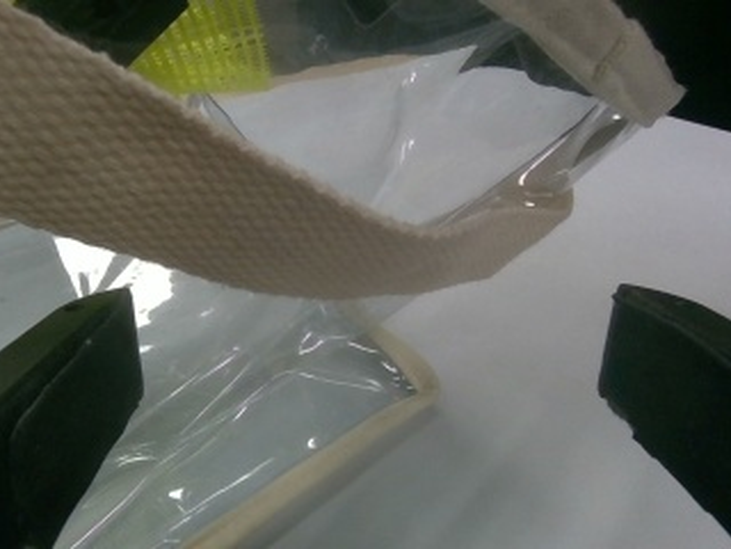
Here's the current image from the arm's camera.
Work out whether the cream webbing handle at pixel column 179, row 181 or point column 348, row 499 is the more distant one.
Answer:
Point column 348, row 499.
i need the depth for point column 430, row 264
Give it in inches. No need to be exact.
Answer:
~3 inches.
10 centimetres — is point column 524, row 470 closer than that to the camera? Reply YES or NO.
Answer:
NO.
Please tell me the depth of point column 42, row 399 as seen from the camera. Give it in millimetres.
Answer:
~57 millimetres.
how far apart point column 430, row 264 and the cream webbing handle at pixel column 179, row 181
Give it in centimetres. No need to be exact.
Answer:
~4 centimetres.
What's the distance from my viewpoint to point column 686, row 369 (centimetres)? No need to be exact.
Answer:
~8 centimetres.
